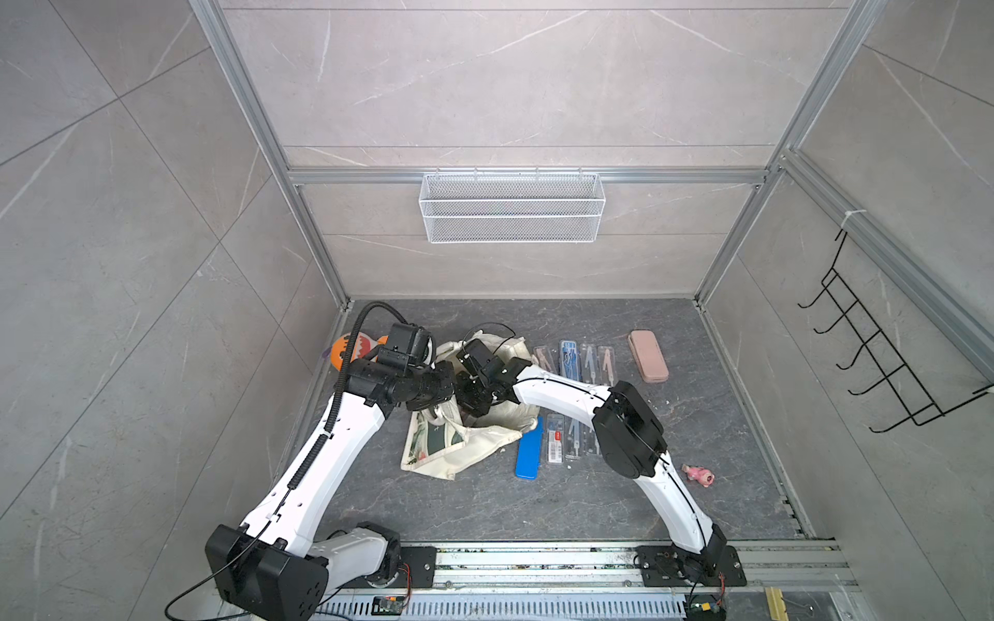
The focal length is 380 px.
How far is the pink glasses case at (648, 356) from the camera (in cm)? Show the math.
Edges: (639, 329), (658, 382)
Physical size ≈ 16.5 cm
Apparent size = √((658 - 639)² + (382 - 329)²) = 56 px
Distance from the camera = focal length · physical size / apparent size = 380 · 16.5 / 56 = 112.0 cm
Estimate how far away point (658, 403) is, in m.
0.991
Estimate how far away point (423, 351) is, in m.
0.605
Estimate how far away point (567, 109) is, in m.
0.830
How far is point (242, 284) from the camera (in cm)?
80.1
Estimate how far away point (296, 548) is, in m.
0.394
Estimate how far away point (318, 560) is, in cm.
46.0
